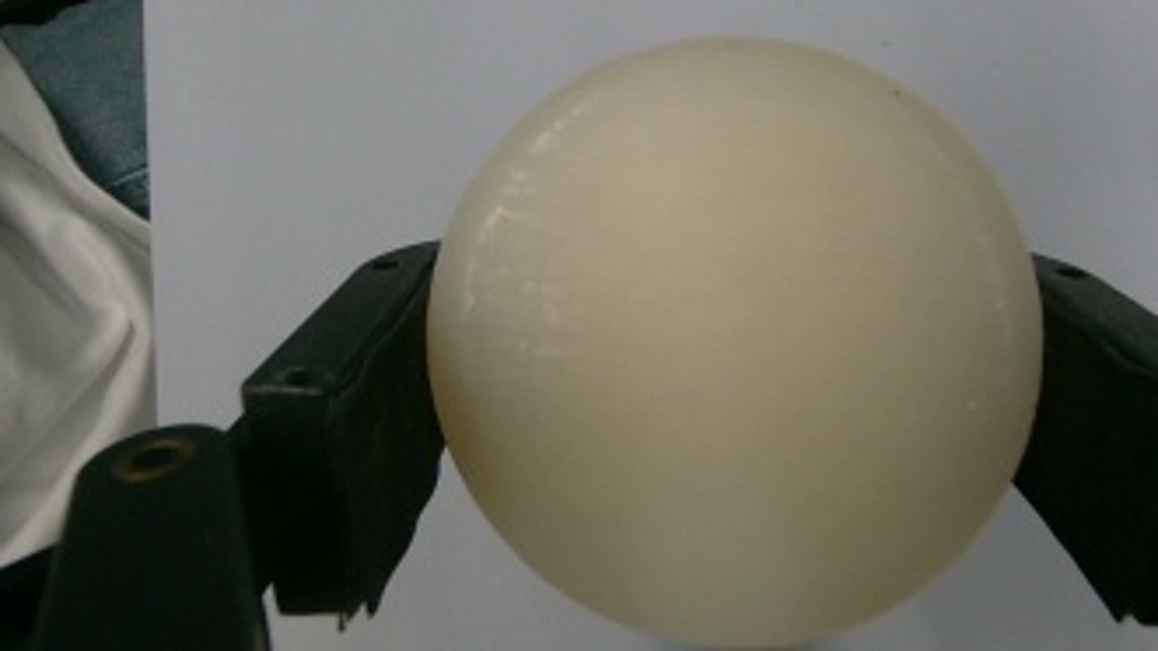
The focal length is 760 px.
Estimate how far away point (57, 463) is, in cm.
24.0
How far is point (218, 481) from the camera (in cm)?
6.0
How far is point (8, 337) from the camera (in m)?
0.24
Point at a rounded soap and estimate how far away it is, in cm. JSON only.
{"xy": [736, 313], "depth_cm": 7.1}
